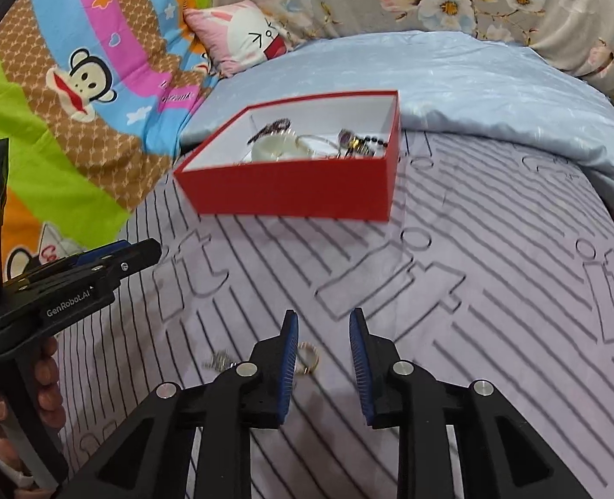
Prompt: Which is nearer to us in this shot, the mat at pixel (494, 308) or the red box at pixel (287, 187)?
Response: The mat.

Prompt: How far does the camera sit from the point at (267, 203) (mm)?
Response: 256 millimeters.

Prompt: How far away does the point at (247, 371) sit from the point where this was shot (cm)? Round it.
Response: 7 centimeters.

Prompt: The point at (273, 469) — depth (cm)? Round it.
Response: 12 centimeters.

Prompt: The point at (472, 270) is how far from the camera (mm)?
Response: 174 millimeters.

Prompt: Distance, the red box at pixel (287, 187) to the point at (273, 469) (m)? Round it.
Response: 0.22 meters.

